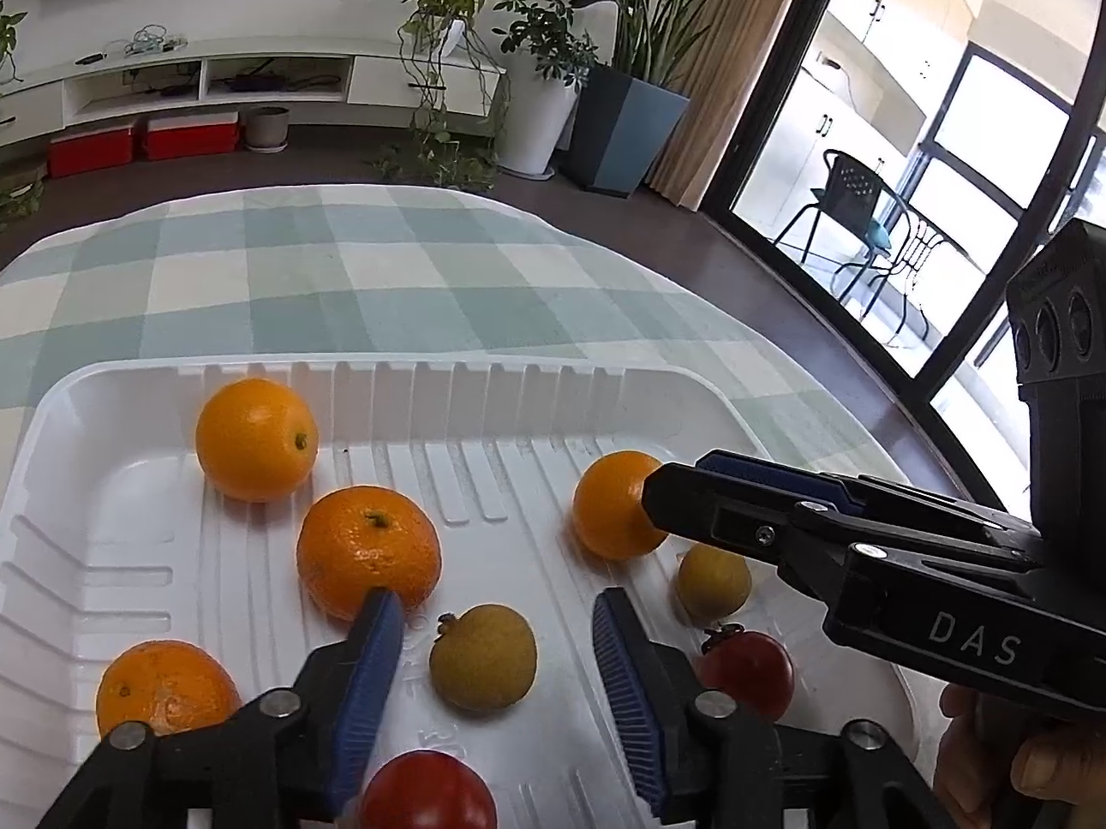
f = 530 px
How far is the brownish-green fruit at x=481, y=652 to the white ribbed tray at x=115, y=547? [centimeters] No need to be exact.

roughly 12 cm

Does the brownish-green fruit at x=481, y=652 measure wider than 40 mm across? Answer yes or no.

No

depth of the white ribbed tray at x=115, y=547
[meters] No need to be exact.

That's 0.14 m.

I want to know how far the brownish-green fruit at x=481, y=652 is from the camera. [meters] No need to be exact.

Somewhere near 0.13 m.

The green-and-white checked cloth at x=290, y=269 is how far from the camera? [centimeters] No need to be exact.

It's roughly 27 cm from the lens.

